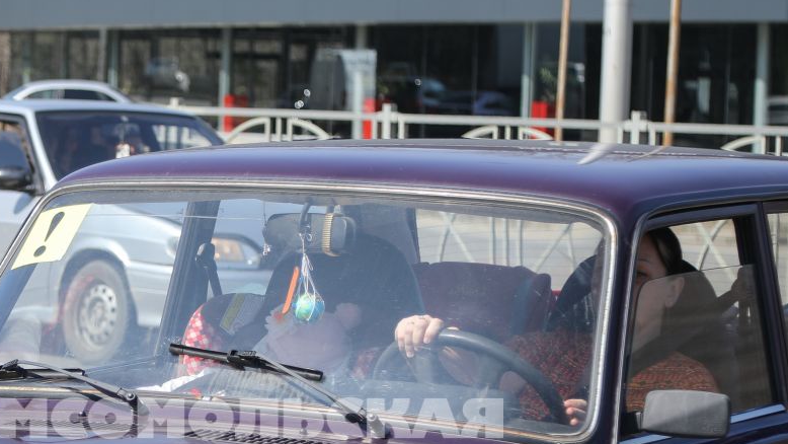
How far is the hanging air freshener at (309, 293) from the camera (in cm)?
473.0
